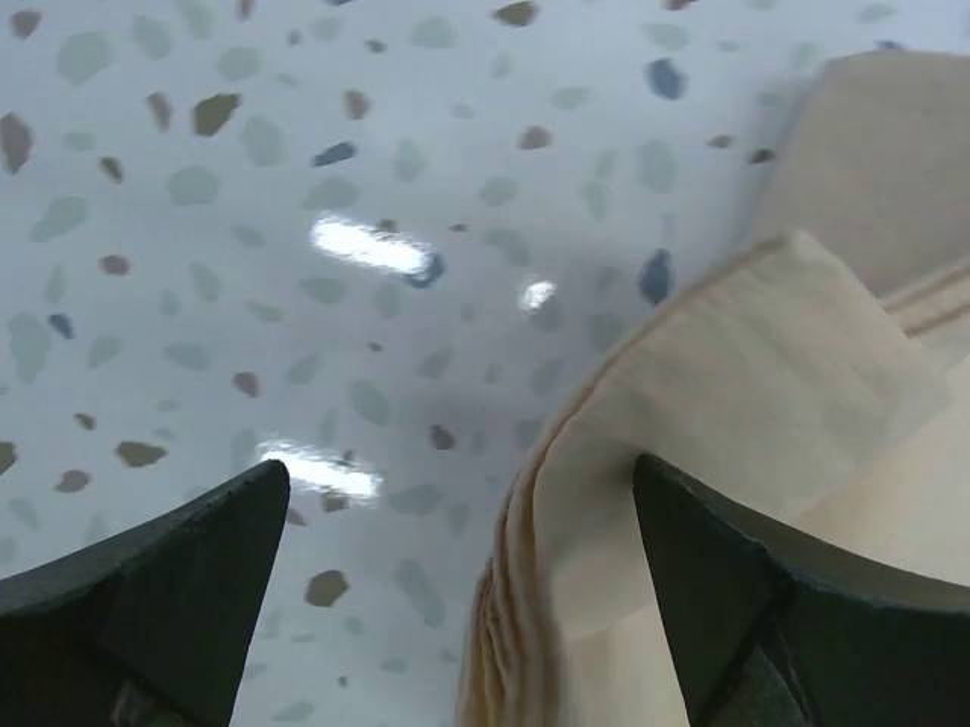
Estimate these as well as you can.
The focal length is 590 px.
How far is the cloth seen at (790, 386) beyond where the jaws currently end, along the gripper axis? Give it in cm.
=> That'd be 1.6 cm.
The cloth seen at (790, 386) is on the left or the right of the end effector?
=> The answer is right.
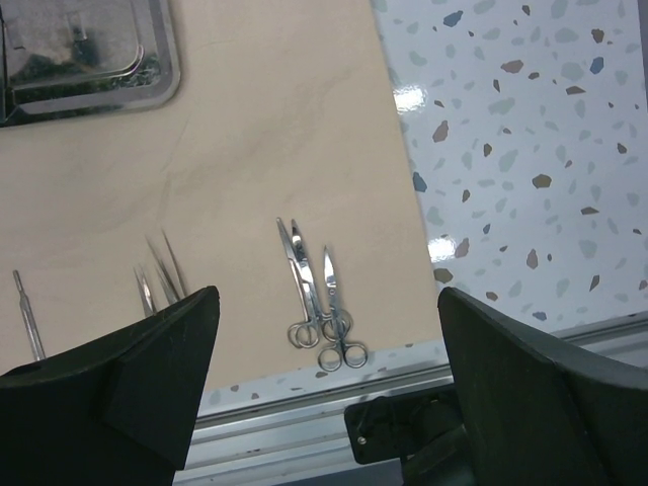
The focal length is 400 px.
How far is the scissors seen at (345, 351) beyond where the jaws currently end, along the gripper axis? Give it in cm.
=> That'd be 10.7 cm.
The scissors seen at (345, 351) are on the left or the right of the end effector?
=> The answer is right.
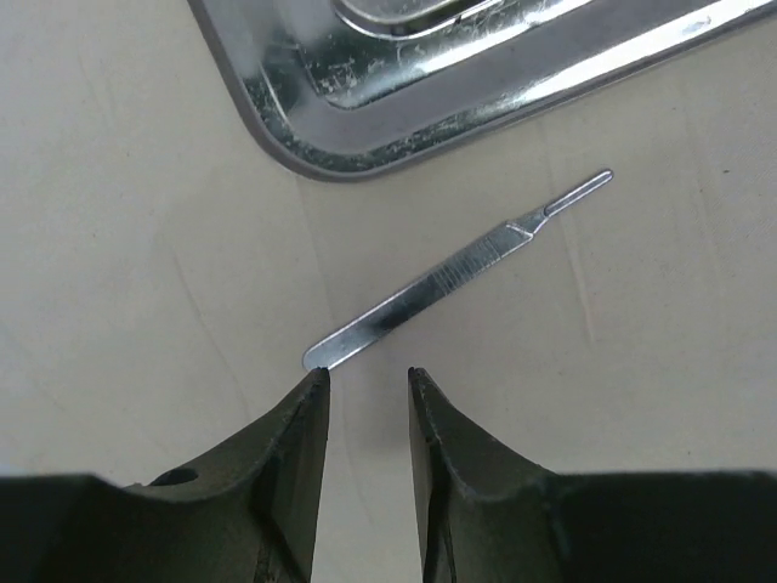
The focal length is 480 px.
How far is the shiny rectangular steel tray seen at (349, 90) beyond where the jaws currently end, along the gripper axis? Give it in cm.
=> That'd be 6.4 cm.
